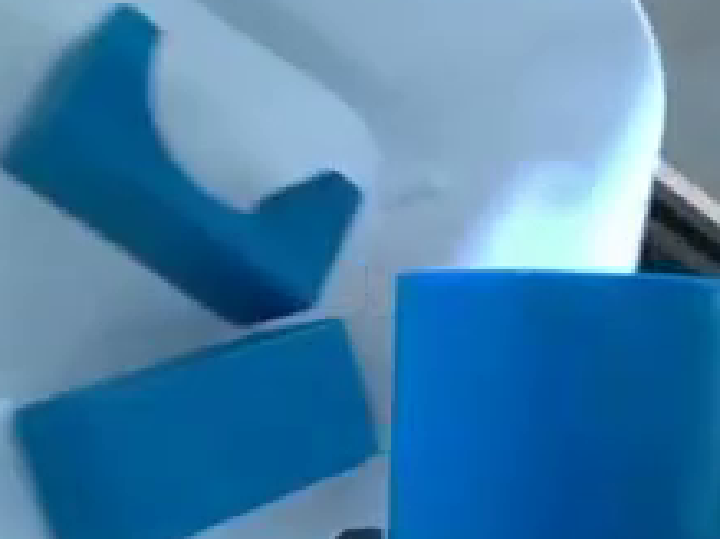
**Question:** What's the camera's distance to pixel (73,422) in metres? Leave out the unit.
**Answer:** 0.185

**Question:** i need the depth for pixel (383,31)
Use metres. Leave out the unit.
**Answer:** 0.243

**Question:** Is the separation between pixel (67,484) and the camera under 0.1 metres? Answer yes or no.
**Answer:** No.

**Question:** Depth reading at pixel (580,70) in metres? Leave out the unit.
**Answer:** 0.226

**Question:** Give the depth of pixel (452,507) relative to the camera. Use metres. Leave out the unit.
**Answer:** 0.083

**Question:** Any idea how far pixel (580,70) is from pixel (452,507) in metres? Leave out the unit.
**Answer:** 0.160

